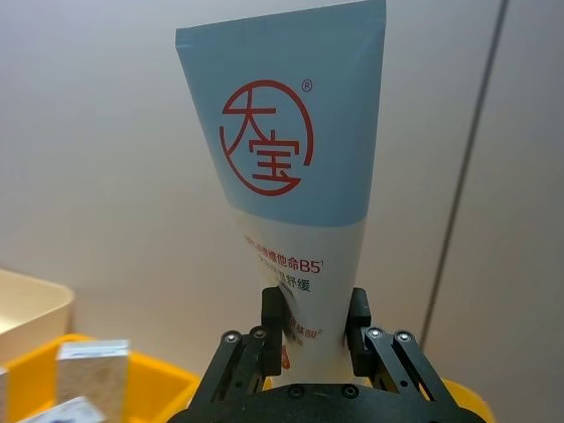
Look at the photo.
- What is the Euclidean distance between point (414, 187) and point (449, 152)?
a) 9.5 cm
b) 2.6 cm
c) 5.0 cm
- c)
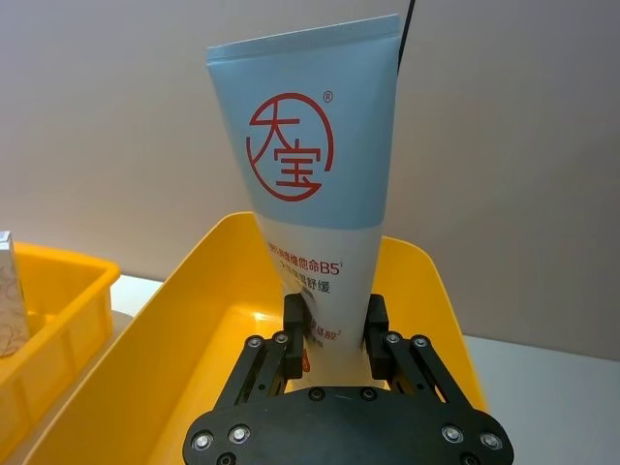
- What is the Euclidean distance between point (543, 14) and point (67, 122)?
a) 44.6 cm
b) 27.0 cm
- a)
